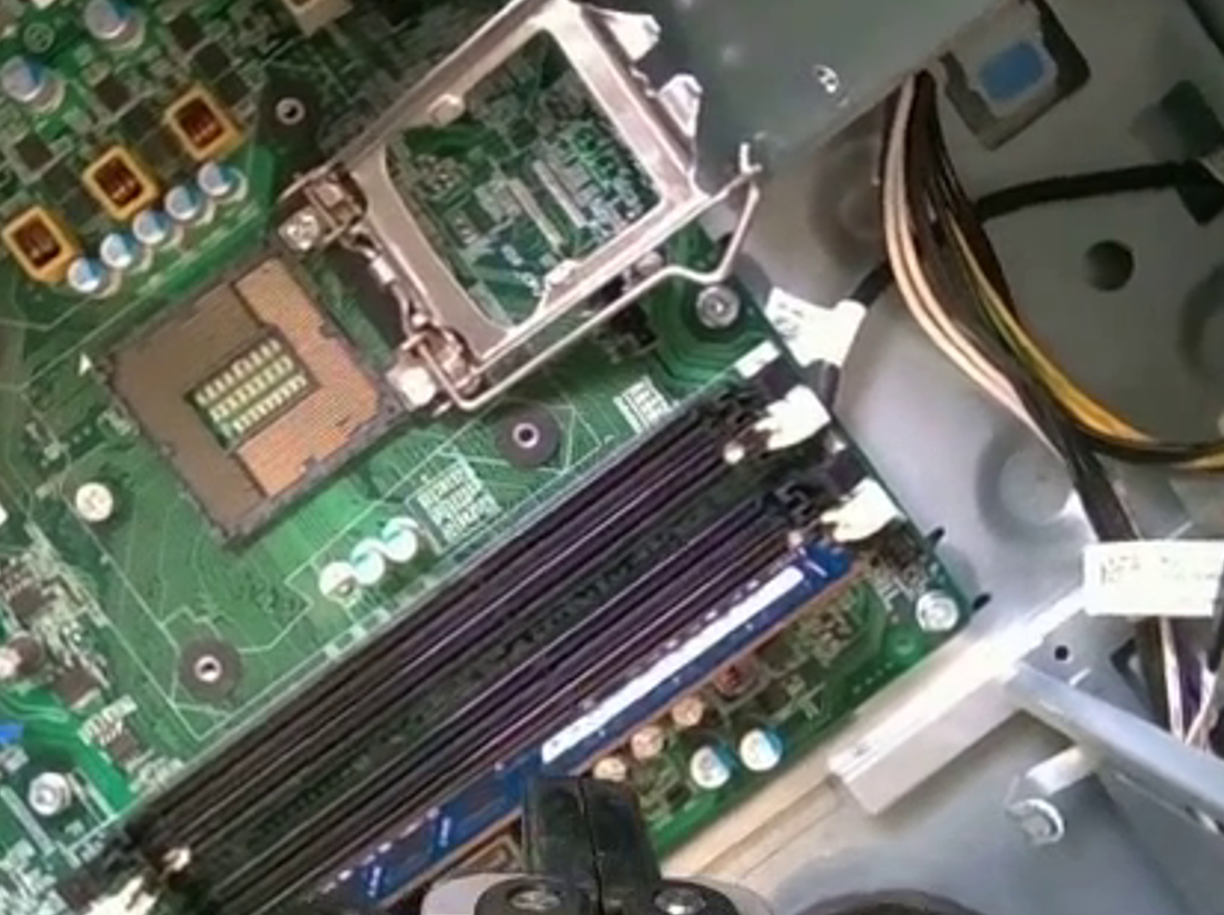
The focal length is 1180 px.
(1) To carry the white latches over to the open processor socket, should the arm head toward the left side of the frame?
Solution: yes
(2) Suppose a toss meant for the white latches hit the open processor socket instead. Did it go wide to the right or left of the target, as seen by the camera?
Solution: left
